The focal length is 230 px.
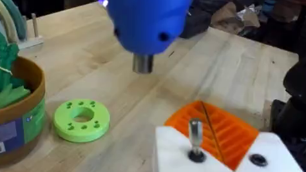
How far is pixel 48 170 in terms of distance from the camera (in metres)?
0.302

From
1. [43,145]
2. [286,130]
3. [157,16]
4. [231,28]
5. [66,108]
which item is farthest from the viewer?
[231,28]

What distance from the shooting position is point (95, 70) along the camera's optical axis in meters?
0.529

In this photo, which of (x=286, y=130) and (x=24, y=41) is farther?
(x=24, y=41)

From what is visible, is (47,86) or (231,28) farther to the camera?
(231,28)

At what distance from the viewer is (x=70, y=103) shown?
394 millimetres

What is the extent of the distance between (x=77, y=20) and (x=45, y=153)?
547 mm

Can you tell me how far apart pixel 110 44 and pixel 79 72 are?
0.168 m

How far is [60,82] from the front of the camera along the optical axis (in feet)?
1.536

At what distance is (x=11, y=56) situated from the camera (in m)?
0.322

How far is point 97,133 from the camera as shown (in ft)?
1.166

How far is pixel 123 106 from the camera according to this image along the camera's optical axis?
44.3 cm

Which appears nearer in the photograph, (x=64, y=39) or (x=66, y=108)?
(x=66, y=108)

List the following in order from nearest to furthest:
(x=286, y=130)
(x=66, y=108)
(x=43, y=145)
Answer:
(x=43, y=145) → (x=66, y=108) → (x=286, y=130)

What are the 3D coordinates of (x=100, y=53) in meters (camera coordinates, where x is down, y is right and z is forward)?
(-0.082, -0.135, 0.600)

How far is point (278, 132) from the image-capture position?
43.2 cm

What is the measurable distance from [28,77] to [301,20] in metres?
1.973

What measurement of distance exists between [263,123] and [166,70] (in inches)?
9.59

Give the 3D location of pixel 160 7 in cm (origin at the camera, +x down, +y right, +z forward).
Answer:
(-3.5, 0.3, 10.8)

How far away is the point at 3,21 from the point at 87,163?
0.372m

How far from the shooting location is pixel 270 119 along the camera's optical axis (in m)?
0.488

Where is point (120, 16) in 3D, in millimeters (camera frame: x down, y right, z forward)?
(-33, -15, 113)

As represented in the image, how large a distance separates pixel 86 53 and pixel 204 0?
4.693ft
